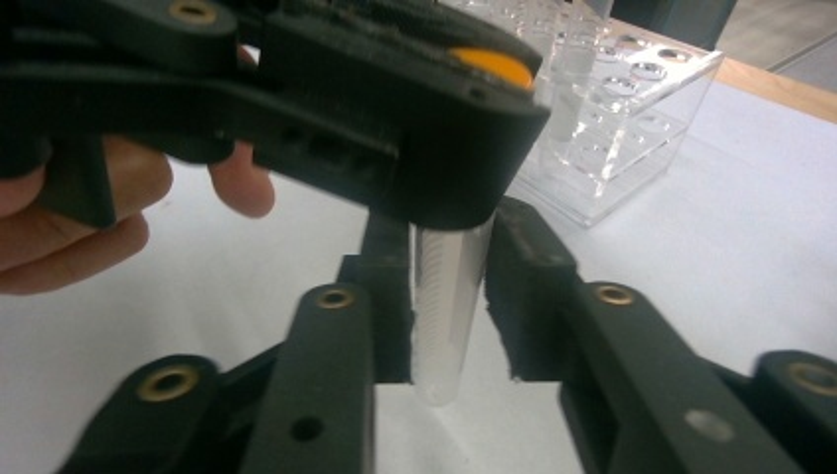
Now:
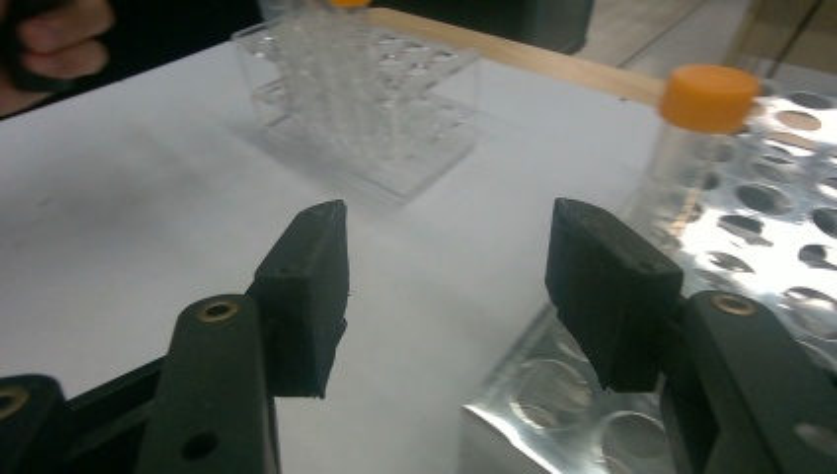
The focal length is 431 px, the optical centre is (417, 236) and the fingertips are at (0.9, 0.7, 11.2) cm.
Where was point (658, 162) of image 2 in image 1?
out of view
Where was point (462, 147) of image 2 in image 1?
[657, 169]
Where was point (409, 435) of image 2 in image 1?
out of view
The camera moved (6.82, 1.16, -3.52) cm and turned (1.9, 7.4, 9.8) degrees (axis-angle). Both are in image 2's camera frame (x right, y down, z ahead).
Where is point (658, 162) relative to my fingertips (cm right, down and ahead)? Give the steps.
In image 1: out of view, so can't triangulate
Depth ≈ 12.6 cm
Right of the camera = (x - centre x) * depth / focal length = (658 - 417) * 12.6 / 431 = 7.0 cm
Down from the camera = (y - centre y) * depth / focal length = (162 - 236) * 12.6 / 431 = -2.2 cm
From the fingertips = (right, down, depth) - fingertips = (7.0, -2.2, 12.6) - (0.9, 0.7, 11.2) = (6.1, -2.9, 1.4) cm
Between the fingers? no
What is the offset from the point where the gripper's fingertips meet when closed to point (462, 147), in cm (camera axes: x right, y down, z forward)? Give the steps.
In image 1: (657, 169)
Lens distortion: small
Corrected for the turn = (657, 169) rotated by (-1.9, -7.4, -9.8) degrees = (575, 154)
Parallax in x = 575 - 462 = 113 px
Pixels from centre = 575 - 417 = 158 px
Depth = (focal length * move right - pixels from centre * move ahead) / parallax = (431 * 6.82 - 158 * (-3.52)) / 113 = (2939.42 - (-556.16)) / 113 = 3495.58 / 113 = 30.9 cm
Right of the camera = (x - centre x) * depth / focal length = (462 - 417) * 30.9 / 431 = 3.2 cm
Down from the camera = (y - centre y) * depth / focal length = (147 - 236) * 30.9 / 431 = -6.4 cm
From the fingertips = (right, down, depth) - fingertips = (3.2, -6.4, 30.9) - (0.9, 0.7, 11.2) = (2.3, -7.1, 19.7) cm
Between the fingers? no
